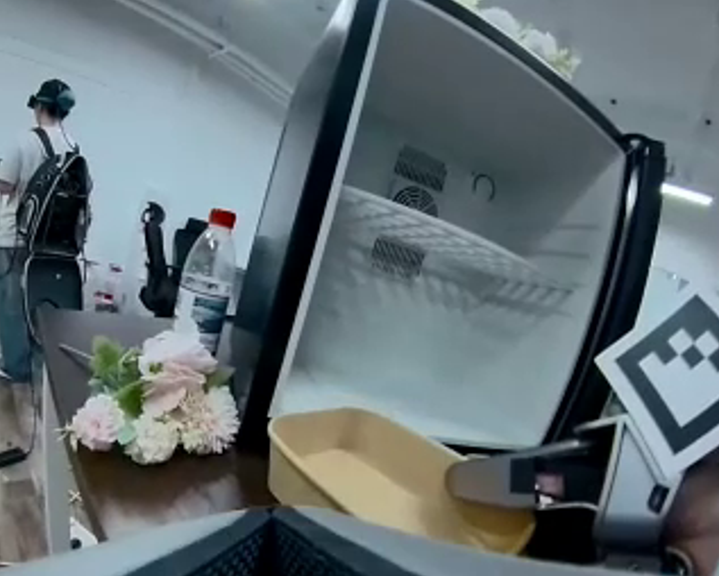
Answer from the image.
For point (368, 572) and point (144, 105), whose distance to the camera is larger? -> point (144, 105)
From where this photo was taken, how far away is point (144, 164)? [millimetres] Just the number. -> 2685
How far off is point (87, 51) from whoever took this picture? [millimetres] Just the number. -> 2113
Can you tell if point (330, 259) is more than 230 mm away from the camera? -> Yep.
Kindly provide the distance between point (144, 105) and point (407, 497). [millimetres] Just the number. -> 3579
